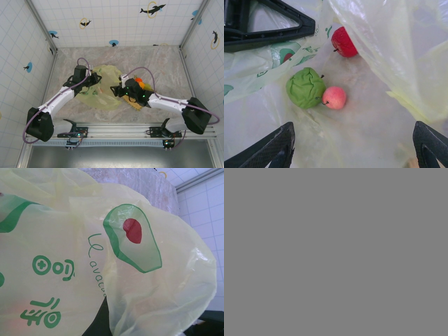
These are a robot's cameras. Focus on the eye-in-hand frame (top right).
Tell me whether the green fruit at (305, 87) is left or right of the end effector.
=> left
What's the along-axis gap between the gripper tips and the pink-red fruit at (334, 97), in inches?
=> 5.8 in
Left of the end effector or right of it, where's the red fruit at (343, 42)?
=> left
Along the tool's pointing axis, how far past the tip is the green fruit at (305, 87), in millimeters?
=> 150 mm
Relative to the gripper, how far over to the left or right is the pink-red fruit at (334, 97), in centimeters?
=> left by 3.2 cm
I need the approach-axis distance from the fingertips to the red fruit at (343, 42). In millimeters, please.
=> 235 mm
